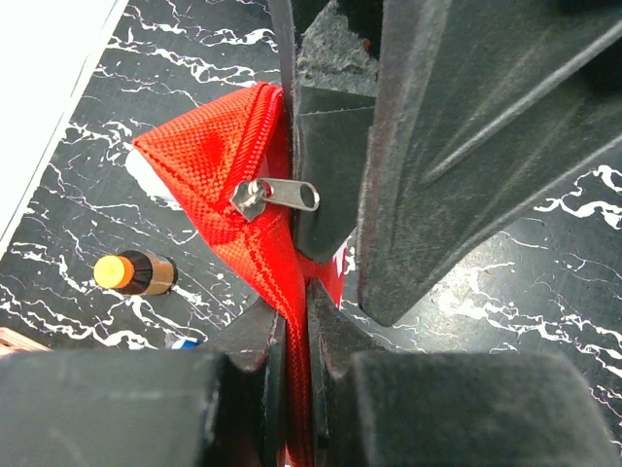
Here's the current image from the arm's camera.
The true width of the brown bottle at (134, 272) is 41 mm.
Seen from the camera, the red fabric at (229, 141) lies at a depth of 91 mm.
